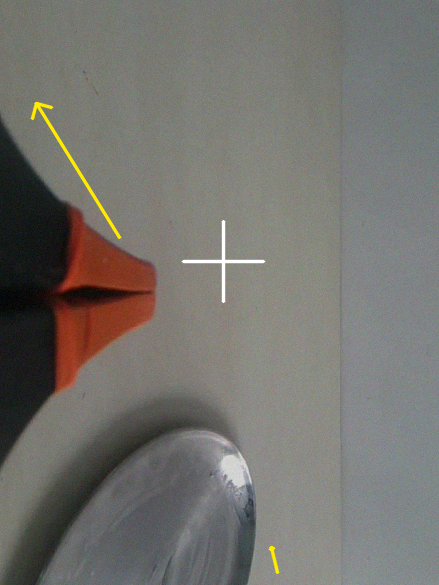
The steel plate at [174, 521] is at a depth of 38.5 centimetres.
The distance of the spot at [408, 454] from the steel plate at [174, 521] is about 37.7 centimetres.
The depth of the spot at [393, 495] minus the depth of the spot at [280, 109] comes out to 14.2 centimetres.
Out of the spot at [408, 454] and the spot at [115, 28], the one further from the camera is the spot at [408, 454].
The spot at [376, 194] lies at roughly 61.7 centimetres from the camera.
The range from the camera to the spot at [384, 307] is 62.7 centimetres.
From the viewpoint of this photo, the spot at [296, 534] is 57.5 centimetres away.
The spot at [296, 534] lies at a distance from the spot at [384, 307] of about 31.7 centimetres.
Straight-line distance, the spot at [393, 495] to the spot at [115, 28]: 65.1 centimetres.
